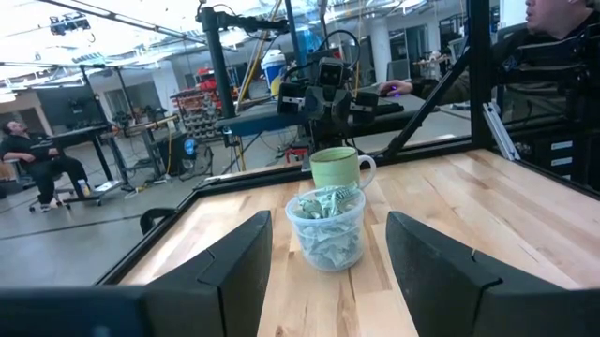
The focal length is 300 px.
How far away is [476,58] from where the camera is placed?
0.595m

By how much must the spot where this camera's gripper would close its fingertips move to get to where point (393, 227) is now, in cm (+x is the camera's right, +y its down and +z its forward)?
(1.9, -0.1, -1.1)

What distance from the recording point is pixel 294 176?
660 mm

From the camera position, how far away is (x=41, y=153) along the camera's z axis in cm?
309.7

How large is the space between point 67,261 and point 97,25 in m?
2.797

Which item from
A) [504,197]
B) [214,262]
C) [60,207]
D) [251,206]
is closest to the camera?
[214,262]

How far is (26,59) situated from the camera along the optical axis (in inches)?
134.00

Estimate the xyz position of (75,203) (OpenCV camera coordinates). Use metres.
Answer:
(-2.390, 0.318, 3.165)

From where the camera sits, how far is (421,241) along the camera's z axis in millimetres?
81

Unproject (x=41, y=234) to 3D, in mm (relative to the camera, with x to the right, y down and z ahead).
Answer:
(-2275, 533, 2620)

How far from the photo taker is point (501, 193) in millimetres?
453

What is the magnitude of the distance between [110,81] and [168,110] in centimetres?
72.0

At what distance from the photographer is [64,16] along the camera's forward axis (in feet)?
11.014

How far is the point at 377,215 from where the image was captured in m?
0.458

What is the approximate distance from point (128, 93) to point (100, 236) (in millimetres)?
2133

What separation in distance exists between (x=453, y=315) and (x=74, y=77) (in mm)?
4655

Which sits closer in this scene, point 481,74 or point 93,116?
point 481,74

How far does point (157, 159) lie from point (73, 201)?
0.958 metres

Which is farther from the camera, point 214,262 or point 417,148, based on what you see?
point 417,148

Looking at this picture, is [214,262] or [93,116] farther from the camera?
[93,116]

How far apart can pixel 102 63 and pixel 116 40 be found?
322 mm

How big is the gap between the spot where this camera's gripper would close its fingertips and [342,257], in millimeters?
263

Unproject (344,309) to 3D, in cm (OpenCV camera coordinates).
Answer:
(4.3, 13.8, 30.8)

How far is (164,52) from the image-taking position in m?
3.728

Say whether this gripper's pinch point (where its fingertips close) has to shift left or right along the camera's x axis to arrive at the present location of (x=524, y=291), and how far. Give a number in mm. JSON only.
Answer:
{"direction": "right", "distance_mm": 31}

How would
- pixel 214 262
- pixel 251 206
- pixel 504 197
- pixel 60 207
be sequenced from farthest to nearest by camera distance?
pixel 60 207
pixel 251 206
pixel 504 197
pixel 214 262

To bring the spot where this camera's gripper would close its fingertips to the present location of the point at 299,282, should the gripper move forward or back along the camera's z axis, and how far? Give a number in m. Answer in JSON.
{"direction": "forward", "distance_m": 0.247}
